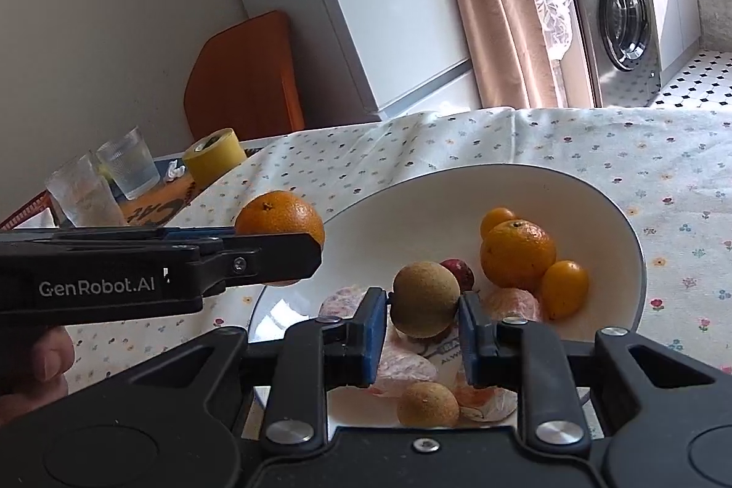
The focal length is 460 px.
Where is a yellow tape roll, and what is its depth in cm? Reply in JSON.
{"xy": [215, 157], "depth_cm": 53.4}
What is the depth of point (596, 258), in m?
0.22
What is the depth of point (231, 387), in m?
0.07
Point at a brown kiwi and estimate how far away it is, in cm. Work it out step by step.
Location: (426, 300)
Edges: (414, 338), (433, 262)
Apparent span = √((433 − 414)² + (338 − 262)²) = 78 px
True span ≈ 2.5 cm
Depth = focal length × true span ÷ apparent span = 460 × 2.5 ÷ 78 = 14.7 cm
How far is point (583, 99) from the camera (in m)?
1.57
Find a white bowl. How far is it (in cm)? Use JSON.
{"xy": [610, 214], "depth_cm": 22.4}
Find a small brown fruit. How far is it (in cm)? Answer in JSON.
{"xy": [428, 405], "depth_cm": 17.5}
